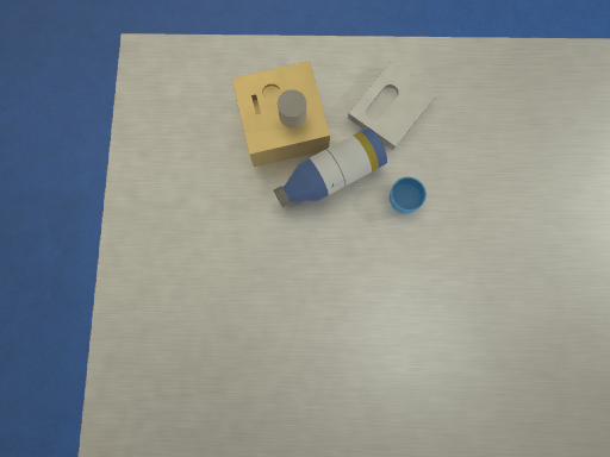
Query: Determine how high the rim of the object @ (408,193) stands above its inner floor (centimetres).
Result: 2
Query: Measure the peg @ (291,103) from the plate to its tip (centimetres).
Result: 4
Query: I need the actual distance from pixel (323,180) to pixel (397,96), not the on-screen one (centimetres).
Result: 19
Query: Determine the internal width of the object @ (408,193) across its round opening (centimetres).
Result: 5
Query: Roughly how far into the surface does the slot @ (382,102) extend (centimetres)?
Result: 1
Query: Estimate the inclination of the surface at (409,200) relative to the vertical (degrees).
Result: 90
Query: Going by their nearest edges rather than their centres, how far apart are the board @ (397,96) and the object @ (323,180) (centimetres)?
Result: 1
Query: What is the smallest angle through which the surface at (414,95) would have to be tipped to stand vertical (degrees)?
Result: 90
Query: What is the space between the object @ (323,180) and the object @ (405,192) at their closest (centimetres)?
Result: 3
